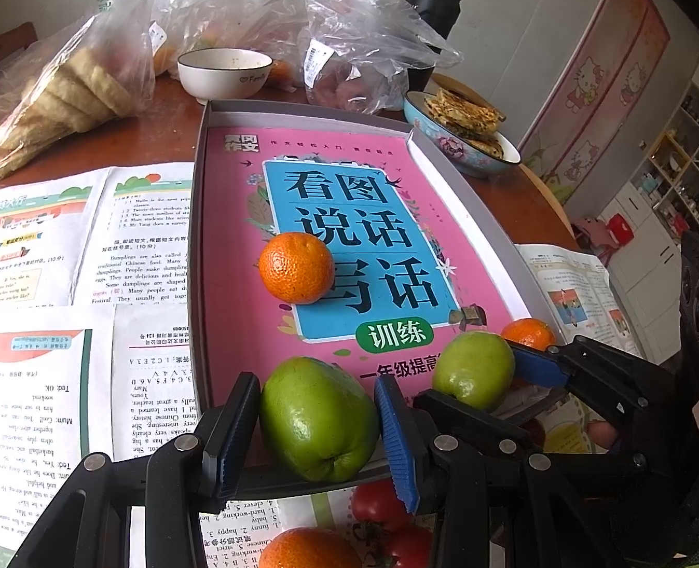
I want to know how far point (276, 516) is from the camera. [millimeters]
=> 113mm
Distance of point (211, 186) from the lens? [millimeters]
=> 209mm
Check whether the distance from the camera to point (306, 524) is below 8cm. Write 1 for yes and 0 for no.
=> 0
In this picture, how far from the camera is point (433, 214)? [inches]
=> 10.7in
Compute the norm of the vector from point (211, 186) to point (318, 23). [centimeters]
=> 27.2cm
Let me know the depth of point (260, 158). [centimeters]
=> 24.8cm
